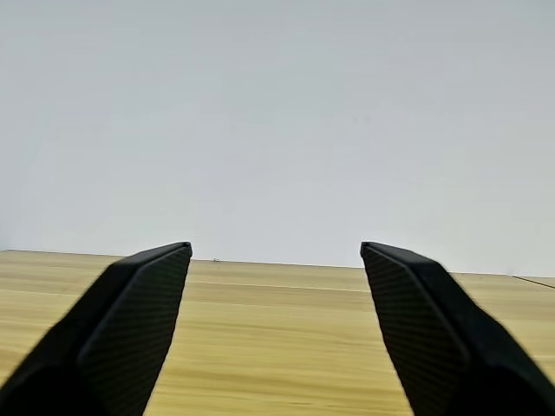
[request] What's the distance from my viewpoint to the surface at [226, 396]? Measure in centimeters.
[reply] 22.8 centimeters
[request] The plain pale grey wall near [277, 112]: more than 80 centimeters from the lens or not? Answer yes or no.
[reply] no
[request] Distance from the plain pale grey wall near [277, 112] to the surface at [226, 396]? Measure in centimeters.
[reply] 53.7 centimeters
